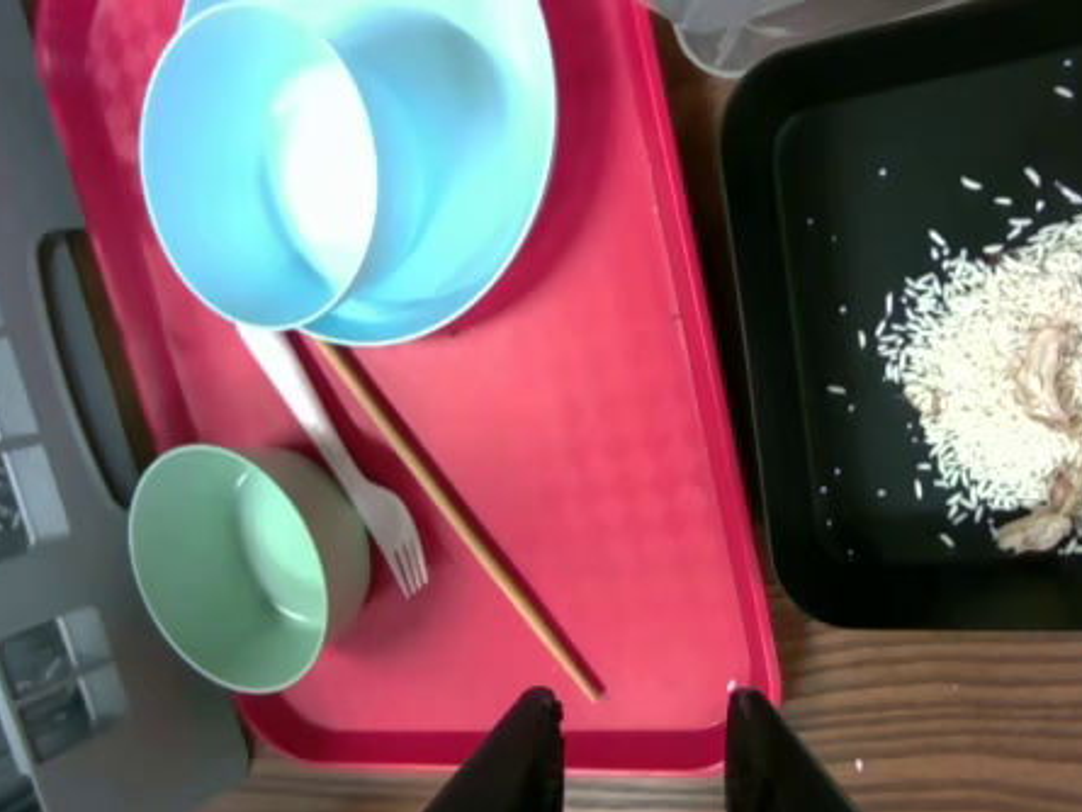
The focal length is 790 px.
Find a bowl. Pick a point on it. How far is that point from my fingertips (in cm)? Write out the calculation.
Where the fingertips would meet: at (640, 724), depth ~ 9.5 cm
Bowl: at (246, 526), depth ~ 40.7 cm
Ahead = object depth - fingertip depth = 40.7 - 9.5 = 31.2 cm
Right of the fingertips ~ -20.4 cm
Down from the fingertips ~ 1.2 cm
Distance = sqrt(ahead**2 + right**2 + down**2) = sqrt(31.2**2 + (-20.4)**2 + 1.2**2) = 37.3 cm
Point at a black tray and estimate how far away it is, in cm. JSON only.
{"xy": [917, 98], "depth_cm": 26.0}
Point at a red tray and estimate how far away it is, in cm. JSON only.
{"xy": [587, 460], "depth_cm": 33.2}
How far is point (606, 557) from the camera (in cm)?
33.8
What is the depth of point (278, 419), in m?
0.385
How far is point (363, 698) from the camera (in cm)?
40.5
